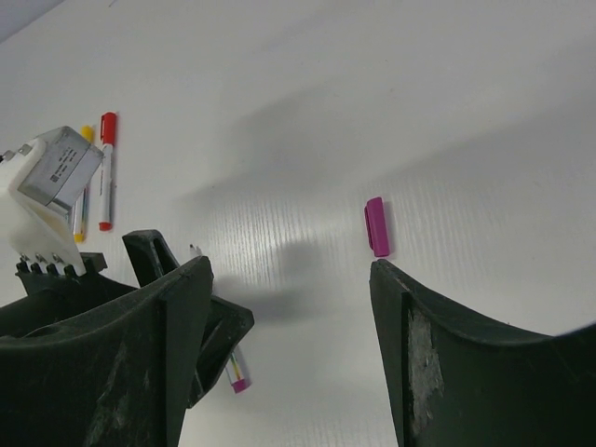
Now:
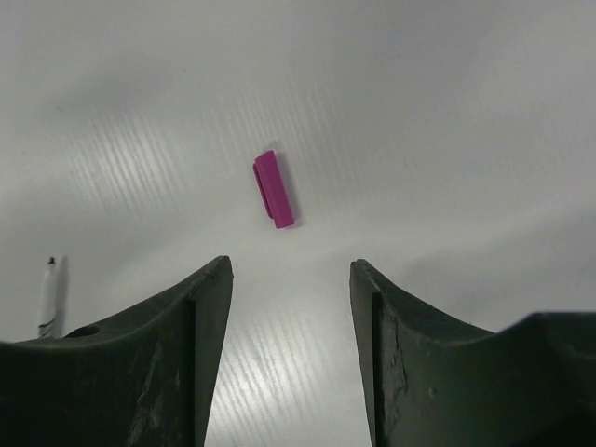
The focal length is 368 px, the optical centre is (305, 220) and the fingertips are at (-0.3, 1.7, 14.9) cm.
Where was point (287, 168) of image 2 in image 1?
[390, 213]
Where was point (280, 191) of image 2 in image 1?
[382, 227]
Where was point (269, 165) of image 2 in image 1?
[376, 206]
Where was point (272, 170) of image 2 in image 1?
[378, 211]
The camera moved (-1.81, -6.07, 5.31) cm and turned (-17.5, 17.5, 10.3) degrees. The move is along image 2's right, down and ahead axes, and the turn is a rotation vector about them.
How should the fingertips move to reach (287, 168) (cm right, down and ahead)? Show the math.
Same point in image 1: (390, 213)
Lens distortion: small
Corrected for the turn = (390, 213) rotated by (17.5, -17.5, -10.3) degrees = (264, 92)
Disparity in y = 92 - 168 = -76 px
Pixels from centre = 92 - 220 = -128 px
Depth = (focal length · move down - pixels from centre · move ahead) / disparity = (368 · (-6.07) - (-128) · 5.31) / (-76) = (-2233.76 - (-679.68)) / (-76) = -1554.08 / (-76) = 20.4 cm
Right of the camera = (x - centre x) · depth / focal length = (287 - 305) · 20.4 / 368 = -1.0 cm
Down from the camera = (y - centre y) · depth / focal length = (168 - 220) · 20.4 / 368 = -2.9 cm
Offset = (right, down, depth) - fingertips = (-1.0, -2.9, 20.4) - (-0.3, 1.7, 14.9) = (-0.7, -4.6, 5.5) cm
If I closed now, would that point be between the fingertips? no
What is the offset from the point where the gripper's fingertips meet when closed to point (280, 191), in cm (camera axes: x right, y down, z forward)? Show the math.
Same point in image 1: (382, 227)
Lens distortion: small
Corrected for the turn = (382, 227) rotated by (17.5, -17.5, -10.3) degrees = (259, 108)
Disparity in y = 108 - 191 = -83 px
Pixels from centre = 108 - 220 = -112 px
Depth = (focal length · move down - pixels from centre · move ahead) / disparity = (368 · (-6.07) - (-112) · 5.31) / (-83) = (-2233.76 - (-594.72)) / (-83) = -1639.04 / (-83) = 19.7 cm
Right of the camera = (x - centre x) · depth / focal length = (280 - 305) · 19.7 / 368 = -1.3 cm
Down from the camera = (y - centre y) · depth / focal length = (191 - 220) · 19.7 / 368 = -1.6 cm
Offset = (right, down, depth) - fingertips = (-1.3, -1.6, 19.7) - (-0.3, 1.7, 14.9) = (-1.0, -3.3, 4.8) cm
If I closed now, would that point be between the fingertips? no
